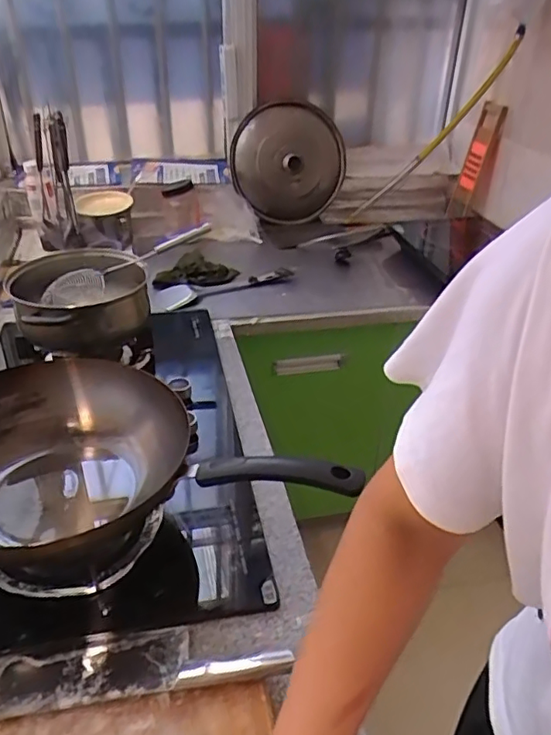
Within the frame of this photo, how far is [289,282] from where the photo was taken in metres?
1.340

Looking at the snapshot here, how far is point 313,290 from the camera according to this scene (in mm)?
1384

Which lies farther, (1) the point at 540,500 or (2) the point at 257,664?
(2) the point at 257,664

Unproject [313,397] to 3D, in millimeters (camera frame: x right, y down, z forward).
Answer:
(88, 68, 1335)

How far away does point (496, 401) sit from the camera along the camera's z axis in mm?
319

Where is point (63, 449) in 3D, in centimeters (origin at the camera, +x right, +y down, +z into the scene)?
(-27.5, 10.6, 75.2)

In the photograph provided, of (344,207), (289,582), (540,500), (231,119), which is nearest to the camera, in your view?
(540,500)

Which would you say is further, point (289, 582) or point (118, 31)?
point (118, 31)

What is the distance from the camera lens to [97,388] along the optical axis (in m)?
0.762

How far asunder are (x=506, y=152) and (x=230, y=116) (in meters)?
0.733

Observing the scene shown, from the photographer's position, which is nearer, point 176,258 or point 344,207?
point 176,258

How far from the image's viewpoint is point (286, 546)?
0.721 meters

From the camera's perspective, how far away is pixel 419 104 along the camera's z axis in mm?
1663

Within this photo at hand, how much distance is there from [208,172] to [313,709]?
4.506 ft

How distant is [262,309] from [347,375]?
248mm

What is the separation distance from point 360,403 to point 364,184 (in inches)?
26.92

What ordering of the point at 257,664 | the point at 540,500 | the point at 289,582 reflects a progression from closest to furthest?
the point at 540,500
the point at 257,664
the point at 289,582

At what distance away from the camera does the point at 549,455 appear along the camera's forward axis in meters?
0.297

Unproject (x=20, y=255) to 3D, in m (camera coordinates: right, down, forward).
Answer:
(-0.617, -0.271, 1.407)

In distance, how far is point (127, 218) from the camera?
139.4 cm

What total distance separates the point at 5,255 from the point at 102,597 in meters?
1.111

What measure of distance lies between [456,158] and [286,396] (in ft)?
3.167

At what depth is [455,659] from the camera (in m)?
0.768
